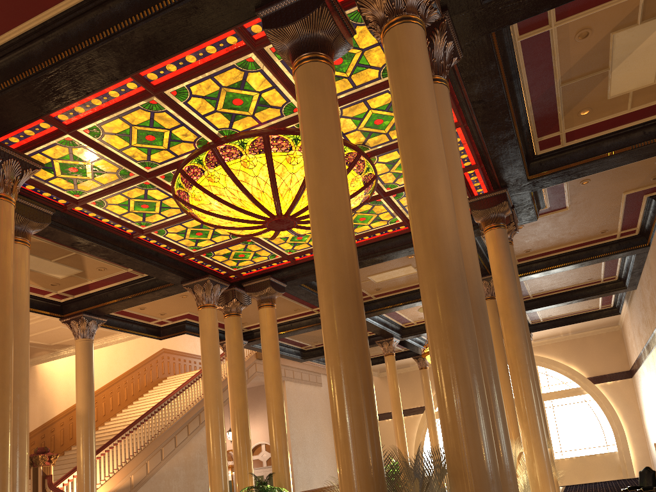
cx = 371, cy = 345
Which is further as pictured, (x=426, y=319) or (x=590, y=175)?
(x=590, y=175)

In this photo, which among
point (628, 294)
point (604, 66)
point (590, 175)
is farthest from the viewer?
point (628, 294)

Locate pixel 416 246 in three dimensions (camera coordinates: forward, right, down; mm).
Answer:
(4122, 322, -732)

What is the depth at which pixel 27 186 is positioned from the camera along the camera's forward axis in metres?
7.37

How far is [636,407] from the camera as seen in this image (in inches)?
912

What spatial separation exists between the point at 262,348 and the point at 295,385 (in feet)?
39.4

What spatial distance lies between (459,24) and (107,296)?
899 centimetres

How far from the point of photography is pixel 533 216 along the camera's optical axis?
393 inches

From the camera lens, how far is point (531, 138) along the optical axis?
7.94 meters

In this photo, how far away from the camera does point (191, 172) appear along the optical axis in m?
7.30

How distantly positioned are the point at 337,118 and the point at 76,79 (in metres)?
2.66

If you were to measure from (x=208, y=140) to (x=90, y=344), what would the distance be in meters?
6.73

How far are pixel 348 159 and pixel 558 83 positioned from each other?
2771mm

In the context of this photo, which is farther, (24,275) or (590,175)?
(590,175)

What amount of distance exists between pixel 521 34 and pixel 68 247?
25.1 feet

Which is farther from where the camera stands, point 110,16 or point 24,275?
point 24,275

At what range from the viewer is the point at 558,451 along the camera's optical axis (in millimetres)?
23879

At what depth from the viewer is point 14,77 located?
17.1 ft

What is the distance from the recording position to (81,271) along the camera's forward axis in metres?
10.3

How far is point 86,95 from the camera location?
19.1 feet

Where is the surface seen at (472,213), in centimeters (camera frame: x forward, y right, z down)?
(893, 158, -212)

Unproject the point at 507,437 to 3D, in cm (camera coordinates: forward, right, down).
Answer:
(454, 112, 75)

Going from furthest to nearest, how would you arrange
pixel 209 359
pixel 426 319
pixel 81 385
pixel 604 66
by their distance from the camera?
pixel 81 385
pixel 209 359
pixel 604 66
pixel 426 319
